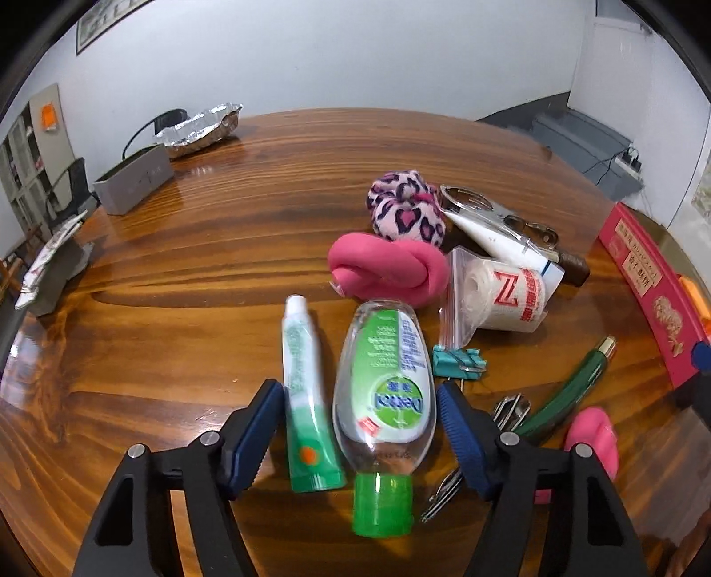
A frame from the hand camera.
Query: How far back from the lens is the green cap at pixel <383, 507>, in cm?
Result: Depth: 7.7 centimeters.
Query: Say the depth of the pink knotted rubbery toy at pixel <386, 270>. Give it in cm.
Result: 12.3 centimeters from the camera.
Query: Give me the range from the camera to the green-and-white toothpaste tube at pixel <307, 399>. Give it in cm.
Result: That's 10.8 centimeters.
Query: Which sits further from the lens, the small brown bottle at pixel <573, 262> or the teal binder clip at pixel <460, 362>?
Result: The small brown bottle, it's more distant.
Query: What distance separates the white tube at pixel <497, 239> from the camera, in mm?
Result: The depth is 159 millimeters.
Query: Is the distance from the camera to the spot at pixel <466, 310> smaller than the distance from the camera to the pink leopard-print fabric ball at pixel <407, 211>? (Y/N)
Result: Y
